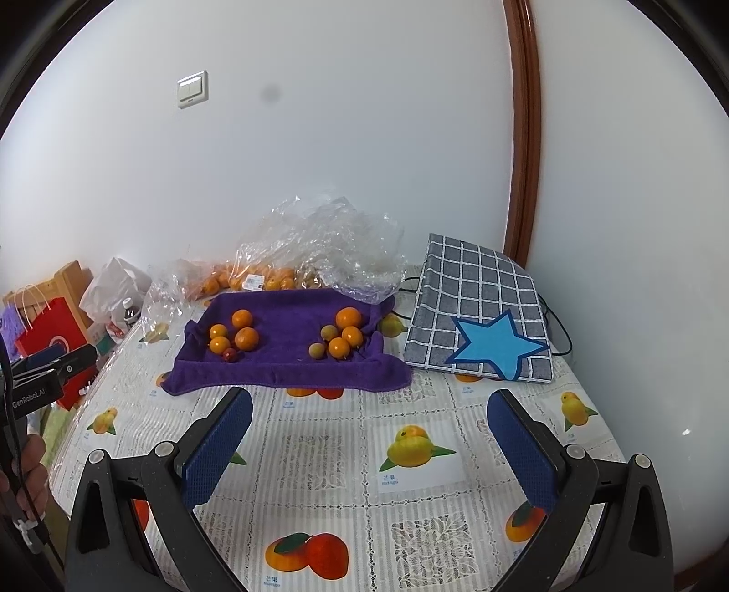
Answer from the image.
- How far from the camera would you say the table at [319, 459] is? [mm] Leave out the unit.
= 289
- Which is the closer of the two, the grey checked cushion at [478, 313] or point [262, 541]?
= point [262, 541]
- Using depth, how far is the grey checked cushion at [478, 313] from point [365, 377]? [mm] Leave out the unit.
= 237
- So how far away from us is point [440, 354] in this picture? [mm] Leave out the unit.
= 398
